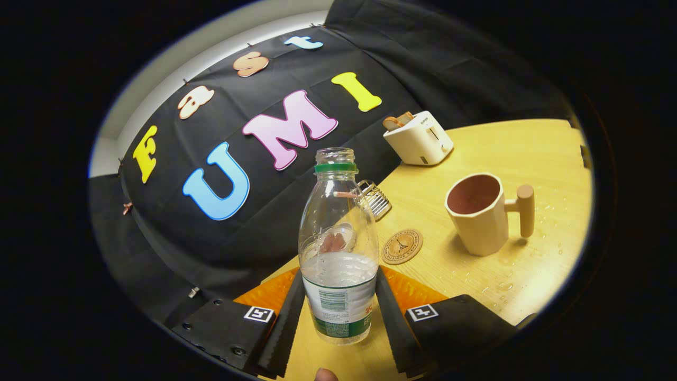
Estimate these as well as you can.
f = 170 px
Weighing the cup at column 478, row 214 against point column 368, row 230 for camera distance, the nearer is point column 368, row 230.
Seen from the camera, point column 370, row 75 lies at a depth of 73.2 centimeters.
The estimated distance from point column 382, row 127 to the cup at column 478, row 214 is 72.9 centimeters.
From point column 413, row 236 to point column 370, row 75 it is 96.6 centimeters.
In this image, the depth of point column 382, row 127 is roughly 75.1 centimeters.
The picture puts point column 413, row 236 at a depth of 32.2 centimeters.
